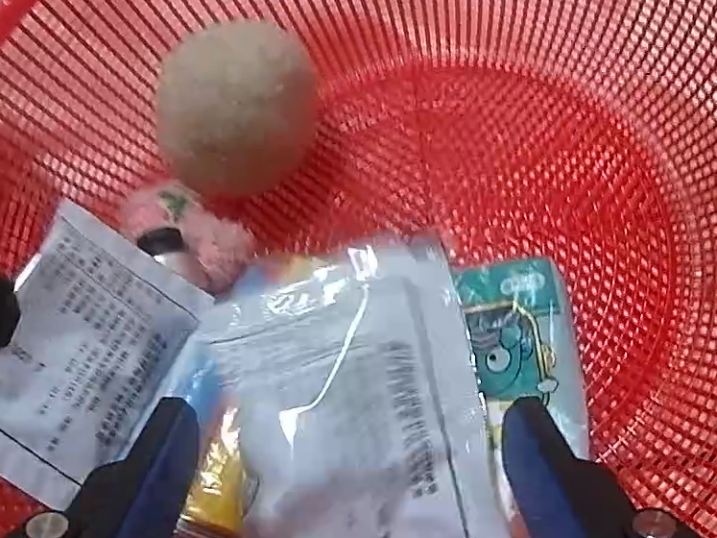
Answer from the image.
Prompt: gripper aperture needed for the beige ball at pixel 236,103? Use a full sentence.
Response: The width across the beige ball at pixel 236,103 works out to 6.3 cm.

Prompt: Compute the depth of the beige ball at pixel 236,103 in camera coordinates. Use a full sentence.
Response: The camera sees the beige ball at pixel 236,103 at a depth of 21.3 cm.

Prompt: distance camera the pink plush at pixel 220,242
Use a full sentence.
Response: Measured from the camera, the pink plush at pixel 220,242 is 21.0 cm away.

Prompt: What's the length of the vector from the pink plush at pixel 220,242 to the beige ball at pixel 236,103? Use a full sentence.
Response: The straight-line distance between the pink plush at pixel 220,242 and the beige ball at pixel 236,103 is 5.2 cm.

